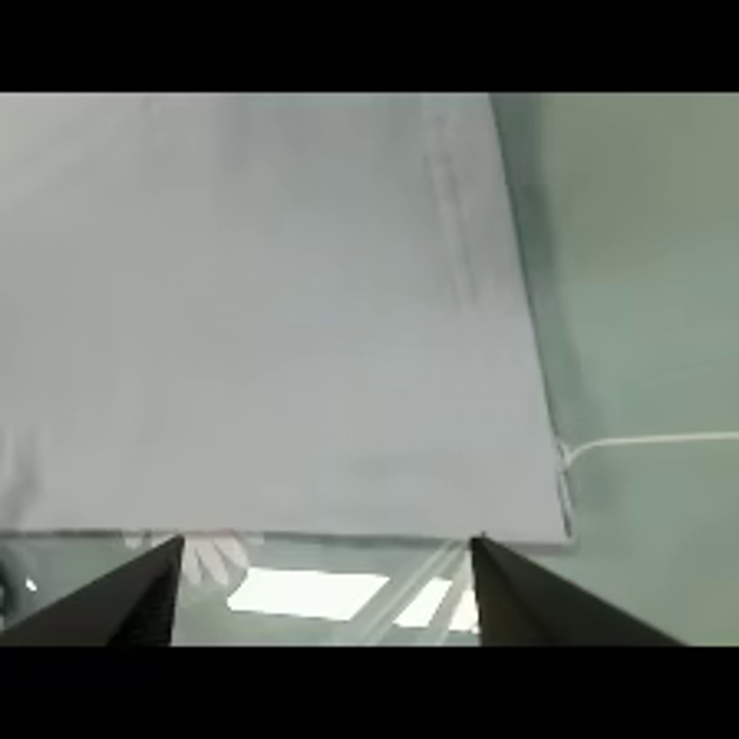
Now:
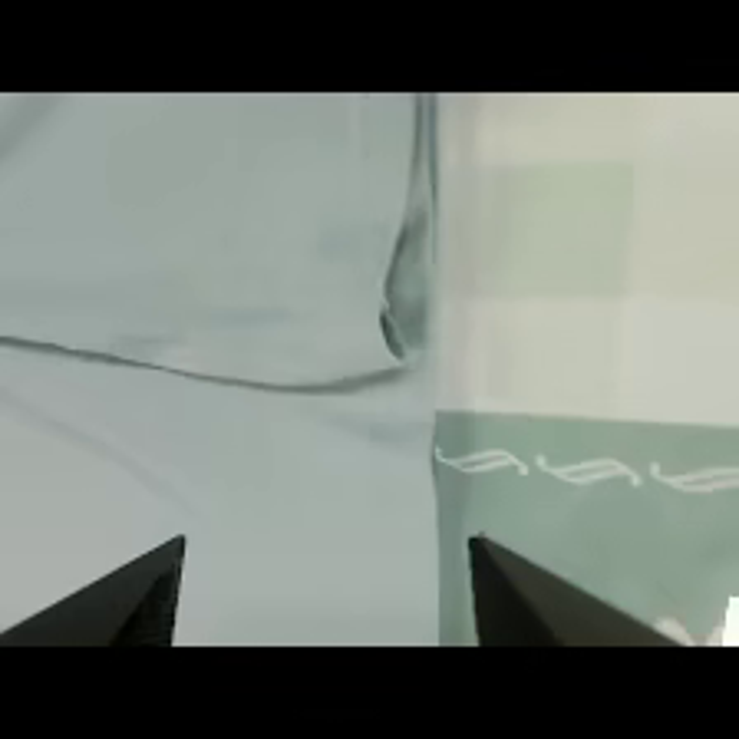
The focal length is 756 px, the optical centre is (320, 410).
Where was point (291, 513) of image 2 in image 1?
[390, 231]
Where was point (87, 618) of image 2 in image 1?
on the gripper
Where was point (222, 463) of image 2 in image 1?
[302, 188]
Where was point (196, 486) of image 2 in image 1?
[278, 237]
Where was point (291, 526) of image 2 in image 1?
[393, 252]
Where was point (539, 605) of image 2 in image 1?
on the gripper
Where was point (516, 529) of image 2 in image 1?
out of view
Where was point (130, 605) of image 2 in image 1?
on the gripper
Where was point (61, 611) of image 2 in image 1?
on the gripper
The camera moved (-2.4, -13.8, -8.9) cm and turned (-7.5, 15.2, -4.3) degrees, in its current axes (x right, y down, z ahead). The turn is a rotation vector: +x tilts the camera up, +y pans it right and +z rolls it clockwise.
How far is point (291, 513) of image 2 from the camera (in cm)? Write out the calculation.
Same point in image 1: (390, 231)
Lens distortion: small
Corrected for the turn = (390, 231) rotated by (7.5, -15.2, 4.3) degrees = (204, 118)
Disparity in y = 118 - 513 = -395 px
Pixels from centre = 118 - 410 = -292 px
Depth = (focal length · move down - pixels from centre · move ahead) / disparity = (756 · (-13.8) - (-292) · (-8.9)) / (-395) = (-10432.8 - 2598.8) / (-395) = -13031.6 / (-395) = 33.0 cm
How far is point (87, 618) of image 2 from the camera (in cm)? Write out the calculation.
Same point in image 1: it moves with the camera, so can't triangulate
Estimated depth ≈ 14.1 cm
